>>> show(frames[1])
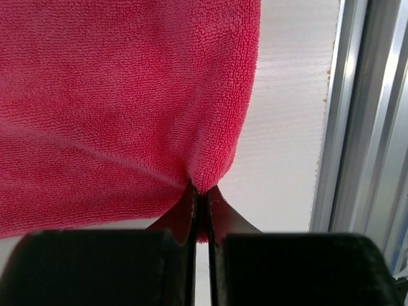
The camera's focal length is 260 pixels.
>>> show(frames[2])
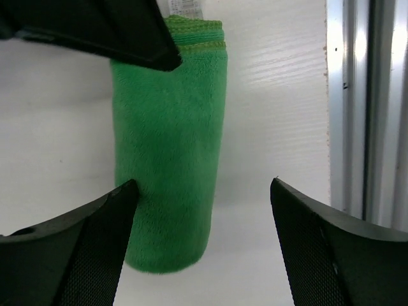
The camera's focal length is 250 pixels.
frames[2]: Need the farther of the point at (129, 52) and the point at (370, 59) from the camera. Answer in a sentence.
Of the pair the point at (129, 52) and the point at (370, 59), the one farther out is the point at (370, 59).
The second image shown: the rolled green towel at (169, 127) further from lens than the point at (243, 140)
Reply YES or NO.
NO
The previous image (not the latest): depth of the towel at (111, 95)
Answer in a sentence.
The distance from the camera to the towel at (111, 95) is 13.2 cm.
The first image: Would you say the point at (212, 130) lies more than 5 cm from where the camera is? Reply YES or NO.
YES
